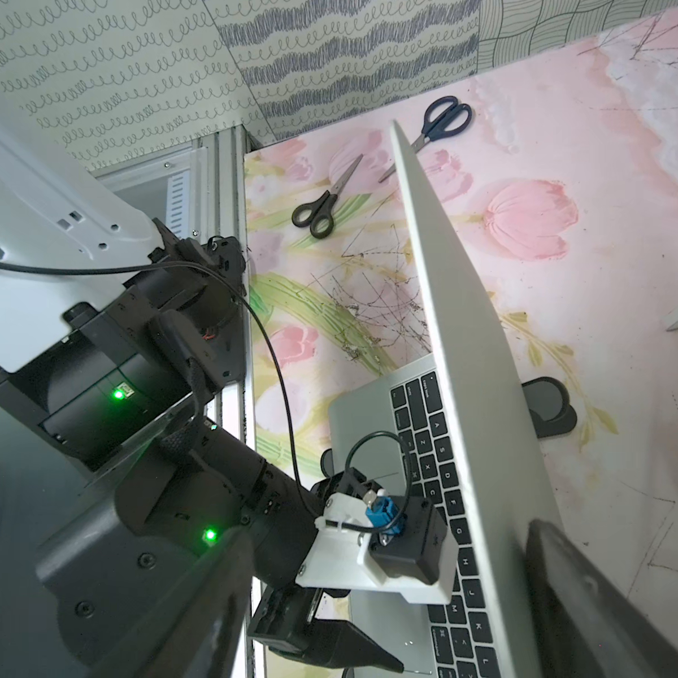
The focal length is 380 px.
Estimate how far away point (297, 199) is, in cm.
55.2
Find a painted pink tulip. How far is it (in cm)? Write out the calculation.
Position in the image: (531, 210)
Edge pixels: (483, 220), (577, 220)
Span in pixels = 577 - 483 = 94 px
Real span: about 11.0 cm
Distance = focal length * real span / span in pixels = 380 * 11.0 / 94 = 44.5 cm
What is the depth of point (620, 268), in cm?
42.5
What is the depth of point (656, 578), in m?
0.326
